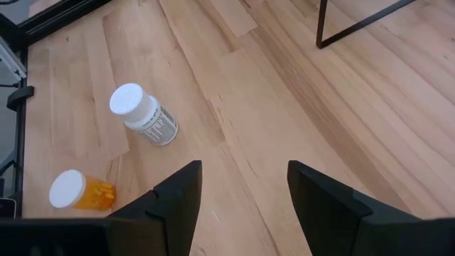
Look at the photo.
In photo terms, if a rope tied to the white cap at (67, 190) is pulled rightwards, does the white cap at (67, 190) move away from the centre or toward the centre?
toward the centre
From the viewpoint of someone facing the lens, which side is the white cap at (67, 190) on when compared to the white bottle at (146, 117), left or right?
right
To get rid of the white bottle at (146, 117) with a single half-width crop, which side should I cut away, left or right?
left
